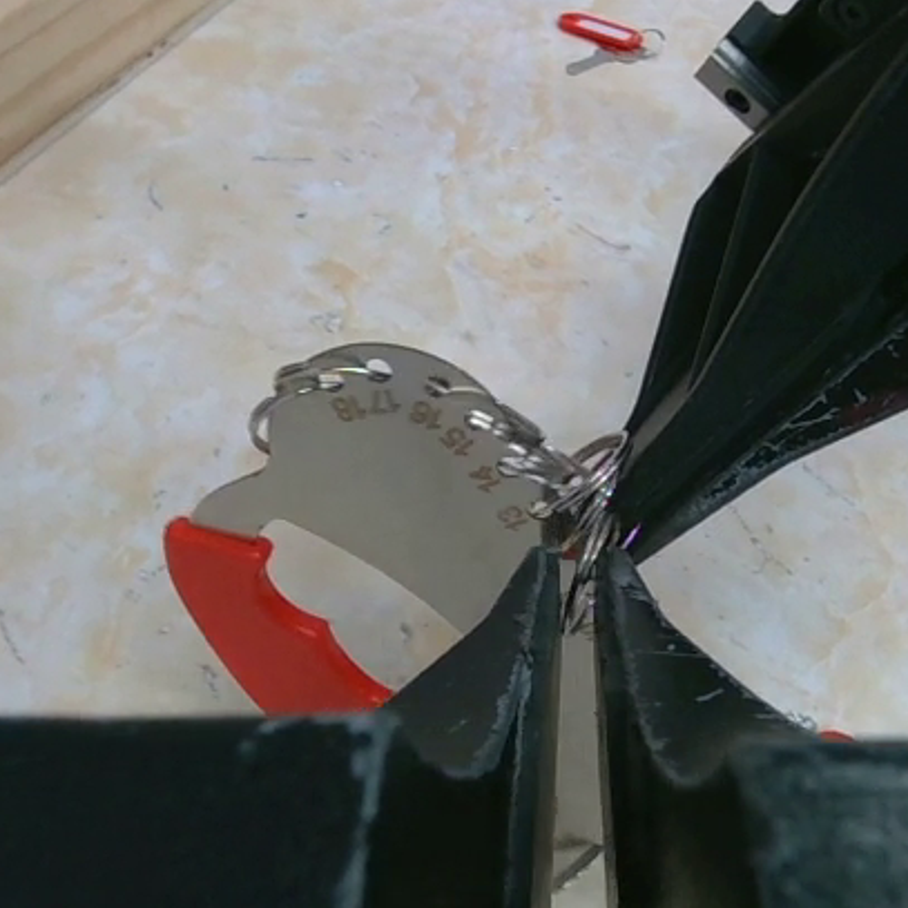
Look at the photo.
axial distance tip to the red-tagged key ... 41cm
